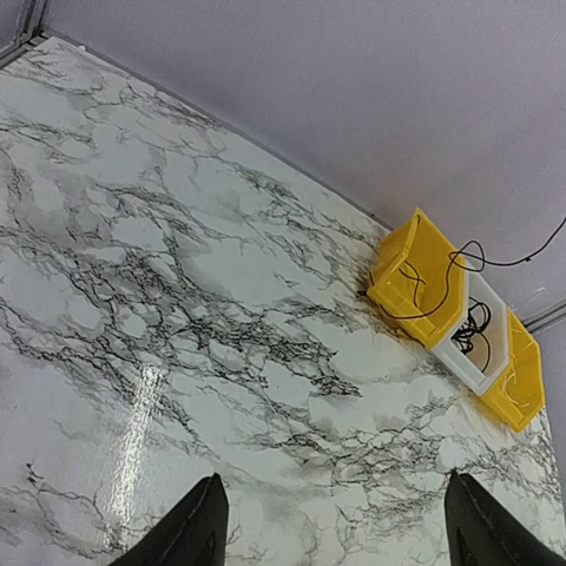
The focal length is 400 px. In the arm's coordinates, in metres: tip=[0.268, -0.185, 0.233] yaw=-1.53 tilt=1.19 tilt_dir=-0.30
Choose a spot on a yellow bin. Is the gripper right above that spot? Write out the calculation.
Yellow bin: pixel (402, 305)
Where the gripper would land: (138, 511)
Error right in the picture ≈ 0.263 m
Error up in the picture ≈ 0.273 m
Picture right, in the arm's axes = (cos(yaw), sin(yaw)) = (cos(-1.53), sin(-1.53)) = (0.041, -0.999)
Picture up, in the arm's axes = (-sin(yaw), cos(yaw)) = (0.999, 0.041)
Move = error right × picture right + error up × picture up = 0.263 × (0.041, -0.999) + 0.273 × (0.999, 0.041) = (0.284, -0.252) m
Goal = tip + move = (0.268, -0.185) + (0.284, -0.252) = (0.552, -0.437) m
Length of the move = √(0.284² + (-0.252)²) = 0.380 m
Lined up (within 0.02 m)? 0.380 ≥ 0.02, so no
